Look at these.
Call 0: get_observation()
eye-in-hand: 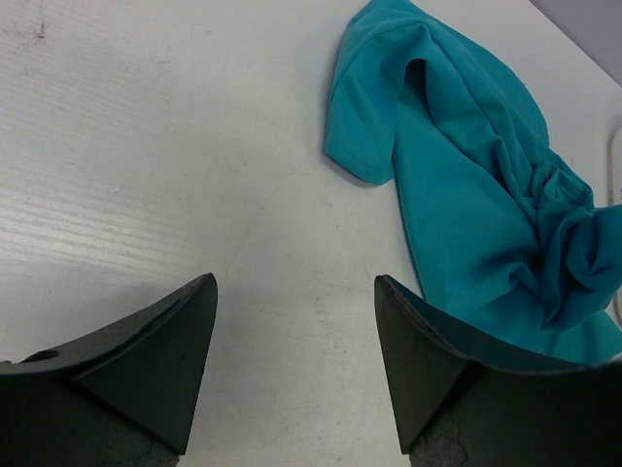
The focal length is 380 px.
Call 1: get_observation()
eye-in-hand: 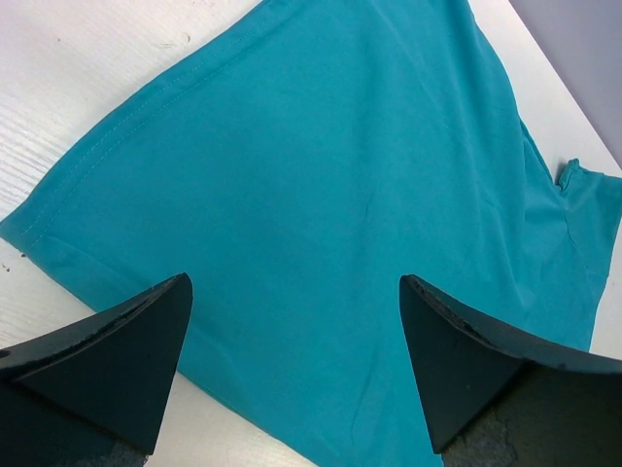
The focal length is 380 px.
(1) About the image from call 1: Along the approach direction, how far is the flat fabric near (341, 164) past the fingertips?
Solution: ~157 mm
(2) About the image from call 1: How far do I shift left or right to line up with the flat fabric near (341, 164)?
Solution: Right by 29 mm
